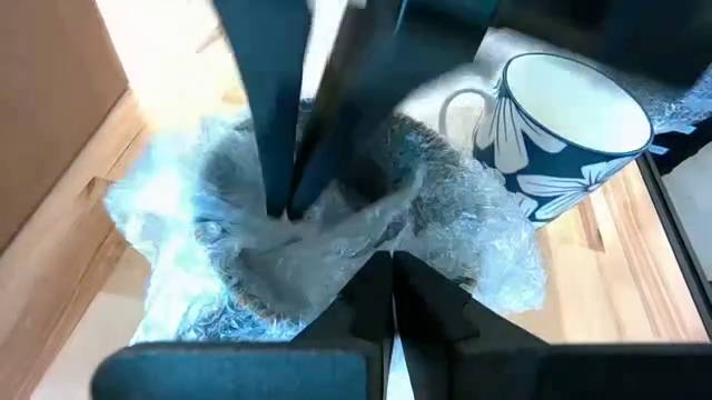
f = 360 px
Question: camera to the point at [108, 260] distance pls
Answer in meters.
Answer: 0.209 m

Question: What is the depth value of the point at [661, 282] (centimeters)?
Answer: 26.8 cm

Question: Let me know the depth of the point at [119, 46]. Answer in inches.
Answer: 12.4 in

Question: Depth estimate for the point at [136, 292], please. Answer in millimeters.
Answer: 202 mm

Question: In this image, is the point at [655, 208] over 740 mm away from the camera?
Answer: no

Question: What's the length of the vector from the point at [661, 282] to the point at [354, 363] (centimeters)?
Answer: 32.9 cm

